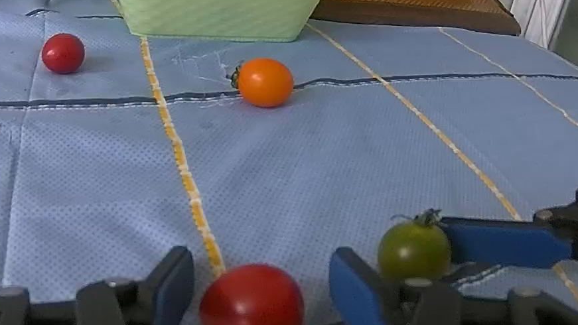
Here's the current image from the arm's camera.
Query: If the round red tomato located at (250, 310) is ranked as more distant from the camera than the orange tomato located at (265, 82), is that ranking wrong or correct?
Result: wrong
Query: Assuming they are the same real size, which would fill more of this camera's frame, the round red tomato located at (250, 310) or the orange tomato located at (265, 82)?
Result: the round red tomato
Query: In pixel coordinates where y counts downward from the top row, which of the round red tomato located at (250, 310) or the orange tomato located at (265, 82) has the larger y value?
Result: the round red tomato
